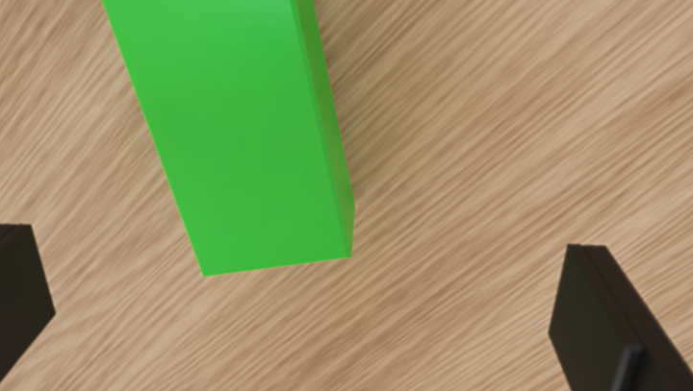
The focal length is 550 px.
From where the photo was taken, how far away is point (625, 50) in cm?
16.0

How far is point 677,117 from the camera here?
16.8cm

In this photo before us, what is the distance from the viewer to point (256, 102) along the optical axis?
13.8cm

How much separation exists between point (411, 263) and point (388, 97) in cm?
6.3

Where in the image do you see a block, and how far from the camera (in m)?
[240, 109], 0.139 m

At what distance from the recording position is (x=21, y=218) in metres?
0.198

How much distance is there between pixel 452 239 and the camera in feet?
0.634

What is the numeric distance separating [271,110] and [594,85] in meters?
0.099

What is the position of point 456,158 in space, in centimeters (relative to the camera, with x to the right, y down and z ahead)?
(3.6, -1.2, 17.9)

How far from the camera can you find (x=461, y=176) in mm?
182

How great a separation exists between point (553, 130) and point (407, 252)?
6.5 centimetres

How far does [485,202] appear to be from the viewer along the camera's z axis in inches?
7.31

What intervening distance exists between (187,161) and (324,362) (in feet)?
0.372

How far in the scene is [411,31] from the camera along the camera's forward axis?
0.160 meters

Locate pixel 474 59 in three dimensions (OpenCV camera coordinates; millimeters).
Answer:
(39, -41, 163)
